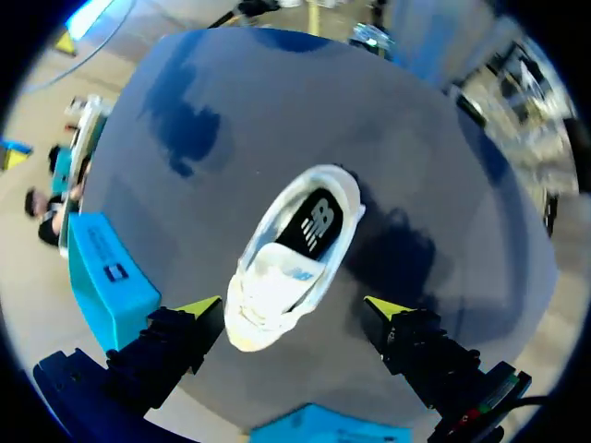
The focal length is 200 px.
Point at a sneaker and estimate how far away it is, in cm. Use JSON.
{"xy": [292, 263], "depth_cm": 17.1}
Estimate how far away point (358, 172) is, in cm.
25.6
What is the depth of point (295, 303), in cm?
17.0
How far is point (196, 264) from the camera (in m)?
0.316
